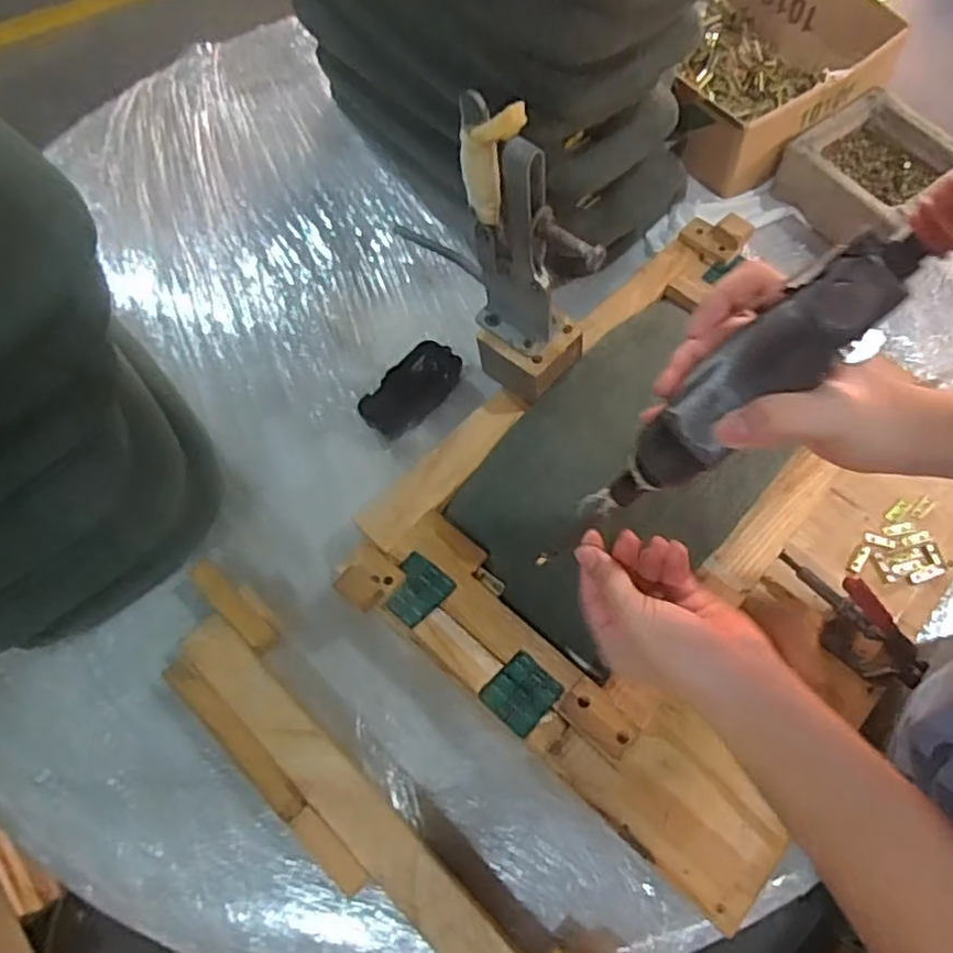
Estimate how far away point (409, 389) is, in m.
0.674
